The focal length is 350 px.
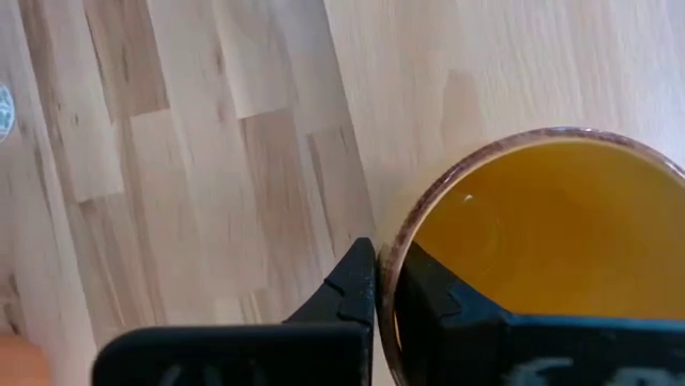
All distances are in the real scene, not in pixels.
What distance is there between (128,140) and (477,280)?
0.786ft

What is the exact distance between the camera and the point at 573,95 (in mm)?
193

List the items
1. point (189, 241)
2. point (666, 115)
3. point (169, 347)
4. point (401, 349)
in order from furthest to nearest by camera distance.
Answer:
point (189, 241) → point (666, 115) → point (401, 349) → point (169, 347)

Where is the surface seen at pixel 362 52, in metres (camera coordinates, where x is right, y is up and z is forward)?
(0.007, 0.079, 0.194)

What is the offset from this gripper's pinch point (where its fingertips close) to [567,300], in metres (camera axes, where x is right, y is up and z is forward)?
(0.071, -0.021, 0.019)

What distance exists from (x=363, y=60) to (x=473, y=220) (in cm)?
10.7

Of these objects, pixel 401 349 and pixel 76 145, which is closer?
pixel 401 349

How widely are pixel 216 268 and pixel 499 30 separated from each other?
0.758 ft

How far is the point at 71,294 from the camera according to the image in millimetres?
240

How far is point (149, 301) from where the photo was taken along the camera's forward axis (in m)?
0.240

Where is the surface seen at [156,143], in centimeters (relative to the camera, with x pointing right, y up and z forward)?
(-13.4, 3.5, 24.0)

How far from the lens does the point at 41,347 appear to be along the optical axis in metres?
0.240

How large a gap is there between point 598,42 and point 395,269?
0.197 m

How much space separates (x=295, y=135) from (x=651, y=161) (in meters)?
0.192

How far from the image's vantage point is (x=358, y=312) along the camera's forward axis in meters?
0.062

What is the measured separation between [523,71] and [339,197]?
134 mm

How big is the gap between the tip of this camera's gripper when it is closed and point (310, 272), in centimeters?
14.0

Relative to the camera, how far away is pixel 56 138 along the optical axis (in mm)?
241

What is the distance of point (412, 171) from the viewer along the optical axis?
194 millimetres

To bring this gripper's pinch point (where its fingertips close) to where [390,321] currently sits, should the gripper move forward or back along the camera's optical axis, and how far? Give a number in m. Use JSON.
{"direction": "back", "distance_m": 0.024}

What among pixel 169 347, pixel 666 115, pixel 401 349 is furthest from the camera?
pixel 666 115

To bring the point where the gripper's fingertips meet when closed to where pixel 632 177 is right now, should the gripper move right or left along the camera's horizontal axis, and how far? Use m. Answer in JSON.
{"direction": "right", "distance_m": 0.069}

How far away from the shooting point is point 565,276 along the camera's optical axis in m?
0.129

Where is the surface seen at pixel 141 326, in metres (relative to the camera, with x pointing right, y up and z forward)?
(-0.144, -0.093, 0.240)

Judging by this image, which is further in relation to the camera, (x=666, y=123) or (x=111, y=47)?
(x=111, y=47)

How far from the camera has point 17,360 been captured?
0.736 ft

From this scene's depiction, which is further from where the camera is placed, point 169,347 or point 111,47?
point 111,47
